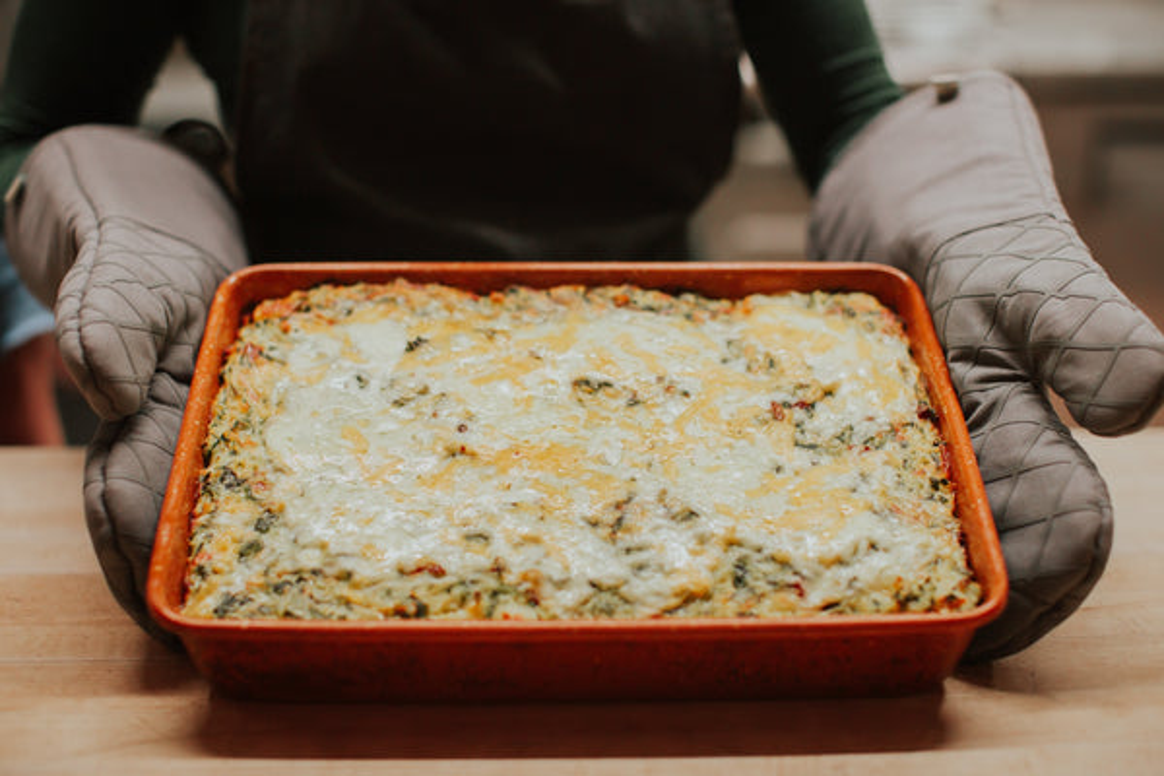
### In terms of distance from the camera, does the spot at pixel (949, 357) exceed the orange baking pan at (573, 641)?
Yes.

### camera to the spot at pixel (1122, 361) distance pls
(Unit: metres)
Roughly 0.600 metres.

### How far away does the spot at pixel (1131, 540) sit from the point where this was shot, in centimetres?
Roughly 69.2 centimetres.

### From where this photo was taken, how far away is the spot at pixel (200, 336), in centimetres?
Roughly 68.7 centimetres.

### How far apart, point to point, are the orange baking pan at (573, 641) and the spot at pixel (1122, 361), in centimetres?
Roughly 25.6 centimetres.

